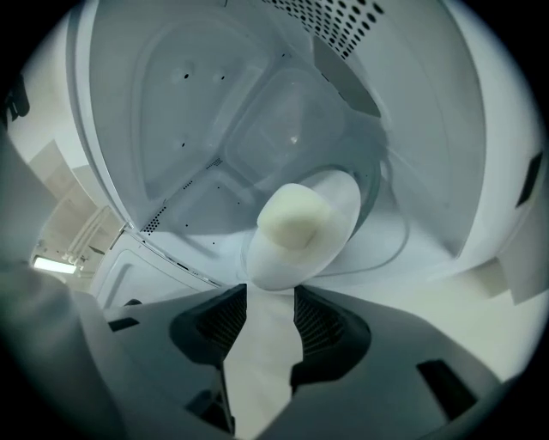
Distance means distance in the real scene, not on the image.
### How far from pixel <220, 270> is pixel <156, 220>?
14.6 centimeters

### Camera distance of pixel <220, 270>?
22.6 centimeters

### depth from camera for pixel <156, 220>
17.5 centimeters

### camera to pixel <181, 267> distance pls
18.5 centimeters

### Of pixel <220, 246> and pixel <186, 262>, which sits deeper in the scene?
pixel <220, 246>

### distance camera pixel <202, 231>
22.9 centimeters

